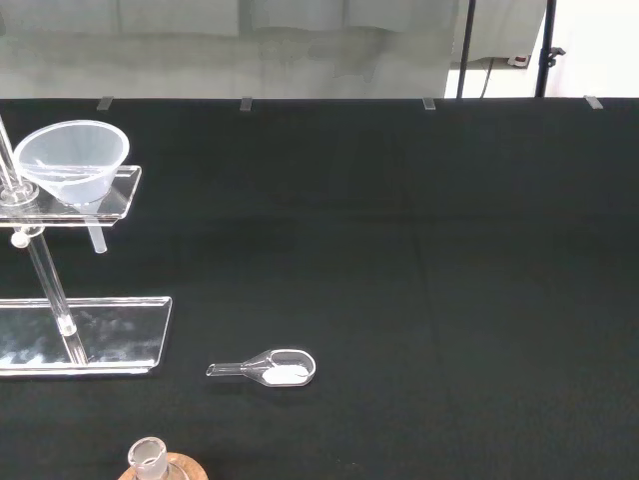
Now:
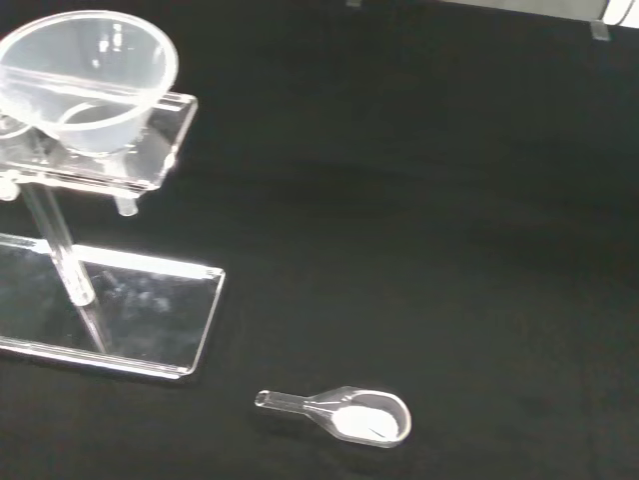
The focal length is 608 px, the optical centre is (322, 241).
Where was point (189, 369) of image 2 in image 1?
[155, 363]
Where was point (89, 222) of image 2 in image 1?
[64, 282]
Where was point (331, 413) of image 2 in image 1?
[261, 369]
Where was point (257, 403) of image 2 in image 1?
[207, 374]
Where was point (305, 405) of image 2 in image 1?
[241, 368]
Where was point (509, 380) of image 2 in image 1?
[382, 334]
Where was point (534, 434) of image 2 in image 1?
[402, 363]
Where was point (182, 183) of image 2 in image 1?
[131, 246]
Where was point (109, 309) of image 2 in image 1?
[89, 335]
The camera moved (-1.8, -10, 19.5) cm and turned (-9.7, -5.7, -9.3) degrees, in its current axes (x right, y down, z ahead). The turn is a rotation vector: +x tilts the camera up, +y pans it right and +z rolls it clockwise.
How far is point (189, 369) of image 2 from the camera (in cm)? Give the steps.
In image 1: (155, 363)
Lens distortion: small
With the camera's turn undone = (155, 363) rotated by (9.7, 5.7, 9.3) degrees = (212, 235)
Disparity in y = 235 - 369 = -134 px
Pixels from centre = 235 - 241 = -6 px
Depth = (focal length * move down - pixels from centre * move ahead) / disparity = (608 * (-10) - (-6) * 19.5) / (-134) = (-6080 - (-117)) / (-134) = -5963 / (-134) = 44.5 cm
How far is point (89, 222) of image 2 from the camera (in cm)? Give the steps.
In image 1: (64, 282)
Lens distortion: small
With the camera's turn undone = (64, 282) rotated by (9.7, 5.7, 9.3) degrees = (136, 143)
Disparity in y = 143 - 222 = -79 px
Pixels from centre = 143 - 241 = -98 px
Depth = (focal length * move down - pixels from centre * move ahead) / disparity = (608 * (-10) - (-98) * 19.5) / (-79) = (-6080 - (-1911)) / (-79) = -4169 / (-79) = 52.8 cm
